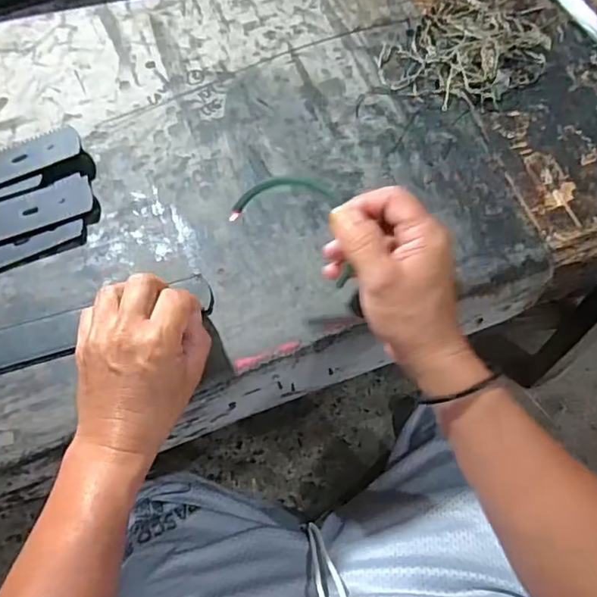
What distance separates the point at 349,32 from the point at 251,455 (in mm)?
831

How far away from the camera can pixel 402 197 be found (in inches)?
14.20

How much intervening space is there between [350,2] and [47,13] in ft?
0.980

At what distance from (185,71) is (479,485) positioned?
17.33 inches

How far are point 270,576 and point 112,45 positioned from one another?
517 millimetres

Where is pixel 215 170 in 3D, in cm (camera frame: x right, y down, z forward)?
(-7.2, -11.1, 49.8)

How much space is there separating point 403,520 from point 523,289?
0.240 metres

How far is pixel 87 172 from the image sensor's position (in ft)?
1.632

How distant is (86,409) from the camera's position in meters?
0.379

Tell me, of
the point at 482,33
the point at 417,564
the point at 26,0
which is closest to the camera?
the point at 417,564

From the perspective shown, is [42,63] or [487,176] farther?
[42,63]

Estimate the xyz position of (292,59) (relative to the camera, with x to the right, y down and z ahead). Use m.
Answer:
(-0.005, -0.224, 0.540)

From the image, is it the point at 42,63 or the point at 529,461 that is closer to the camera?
the point at 529,461

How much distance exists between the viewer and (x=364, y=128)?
1.656 ft

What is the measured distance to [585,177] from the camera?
48.0cm

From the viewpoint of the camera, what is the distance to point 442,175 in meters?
0.485

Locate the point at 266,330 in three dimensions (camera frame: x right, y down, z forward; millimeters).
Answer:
(-25, 25, 437)

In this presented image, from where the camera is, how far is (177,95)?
532 mm

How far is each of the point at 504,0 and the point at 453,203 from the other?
24.0 centimetres

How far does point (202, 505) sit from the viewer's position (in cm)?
59.4

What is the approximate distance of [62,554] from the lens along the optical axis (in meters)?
0.329

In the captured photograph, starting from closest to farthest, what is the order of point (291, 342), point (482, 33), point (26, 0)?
point (291, 342), point (482, 33), point (26, 0)
